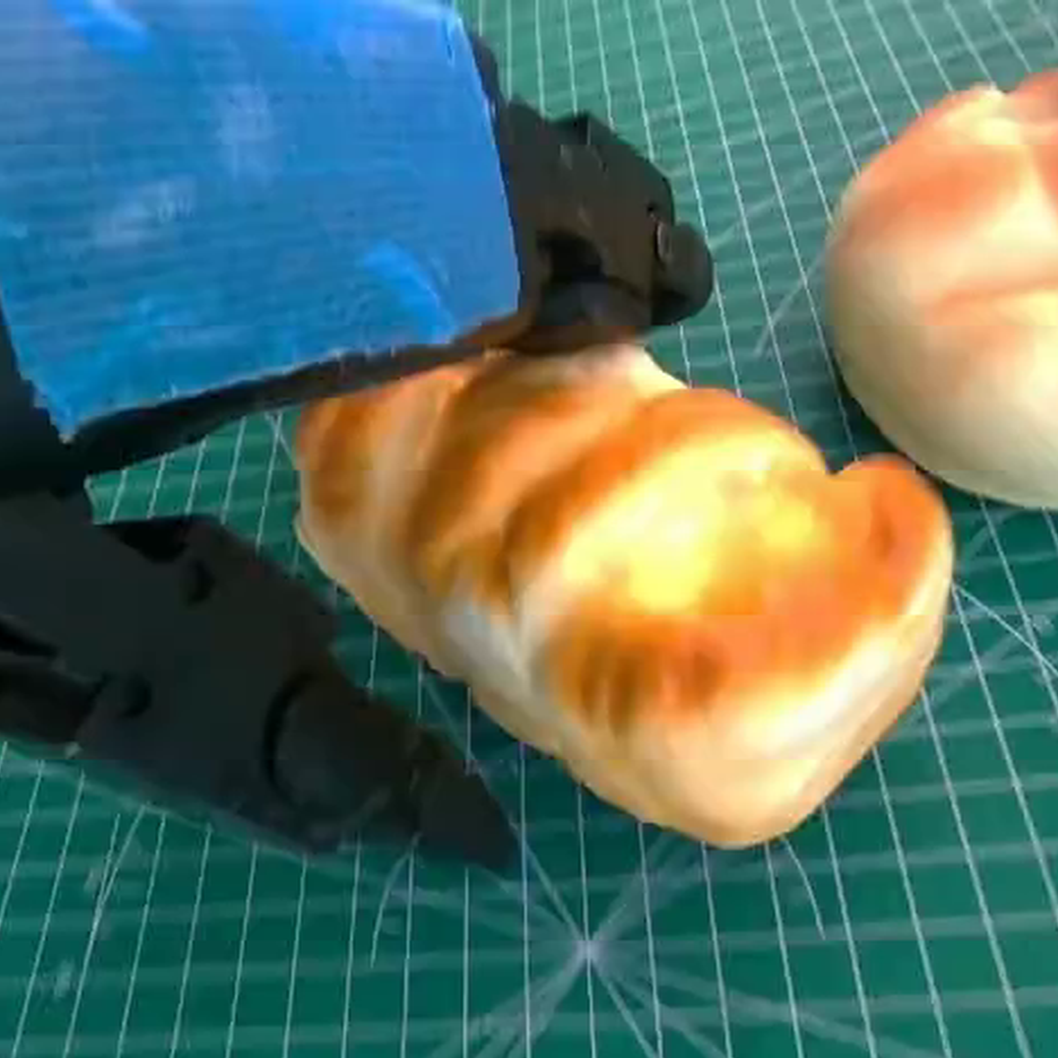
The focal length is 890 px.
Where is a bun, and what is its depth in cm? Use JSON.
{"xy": [1047, 283], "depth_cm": 13.4}
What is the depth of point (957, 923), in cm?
12.4
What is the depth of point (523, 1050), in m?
0.127
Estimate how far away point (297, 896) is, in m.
0.147
